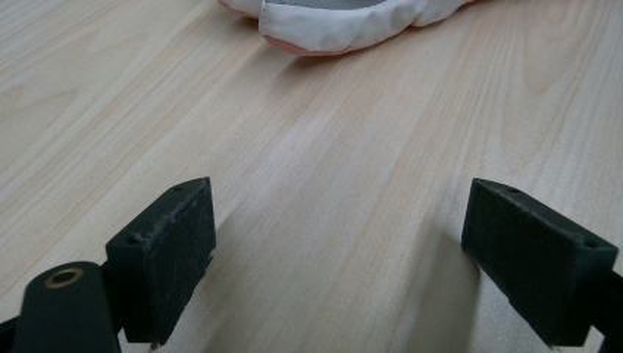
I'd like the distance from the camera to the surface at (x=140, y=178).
11.6 centimeters
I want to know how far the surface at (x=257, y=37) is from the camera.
15.0 centimeters
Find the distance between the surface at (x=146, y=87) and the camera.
13.6 centimeters
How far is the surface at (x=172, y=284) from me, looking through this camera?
6.7 centimeters
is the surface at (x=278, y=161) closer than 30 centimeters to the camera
yes
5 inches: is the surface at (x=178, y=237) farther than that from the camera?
no
